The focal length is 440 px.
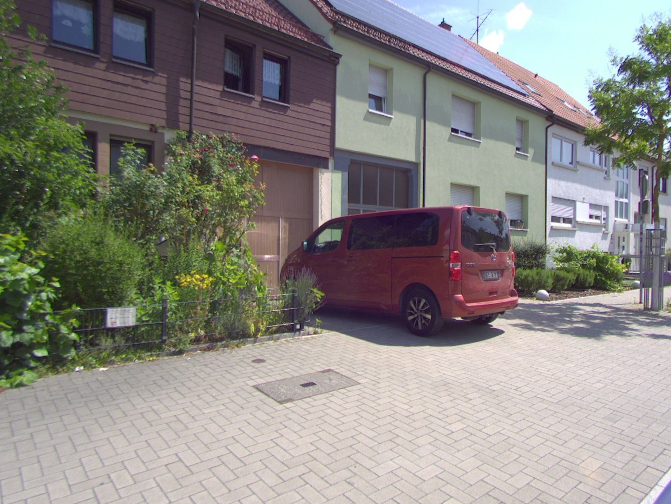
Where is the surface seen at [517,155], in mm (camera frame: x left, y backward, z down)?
(-7079, -16881, -3605)

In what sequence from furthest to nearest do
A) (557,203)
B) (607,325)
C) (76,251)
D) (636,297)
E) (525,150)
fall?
(557,203) > (525,150) > (636,297) > (607,325) > (76,251)

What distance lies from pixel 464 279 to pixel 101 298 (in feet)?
15.1

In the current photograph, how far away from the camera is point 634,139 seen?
9264 mm

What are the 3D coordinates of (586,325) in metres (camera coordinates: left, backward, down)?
(-4.36, -7.54, 1.22)

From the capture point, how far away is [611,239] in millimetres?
22752

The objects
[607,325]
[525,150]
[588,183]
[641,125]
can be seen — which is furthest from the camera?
[588,183]

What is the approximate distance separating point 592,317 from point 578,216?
14.0 metres

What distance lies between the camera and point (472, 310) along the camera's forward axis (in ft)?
20.0

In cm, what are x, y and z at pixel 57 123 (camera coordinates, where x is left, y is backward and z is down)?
(431, -691, -192)

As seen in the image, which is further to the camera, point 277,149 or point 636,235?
point 636,235

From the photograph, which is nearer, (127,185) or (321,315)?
(127,185)

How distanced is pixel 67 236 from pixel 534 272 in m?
11.1

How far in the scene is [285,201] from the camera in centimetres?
1107

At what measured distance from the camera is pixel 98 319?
501 centimetres

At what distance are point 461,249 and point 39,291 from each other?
509 cm

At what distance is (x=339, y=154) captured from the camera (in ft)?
38.5

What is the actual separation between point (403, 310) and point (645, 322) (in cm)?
480

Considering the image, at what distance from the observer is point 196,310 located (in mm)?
5901

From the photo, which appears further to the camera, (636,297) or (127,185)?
(636,297)

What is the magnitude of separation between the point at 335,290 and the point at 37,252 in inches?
186

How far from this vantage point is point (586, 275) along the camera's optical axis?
45.8 feet

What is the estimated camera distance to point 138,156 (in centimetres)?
886
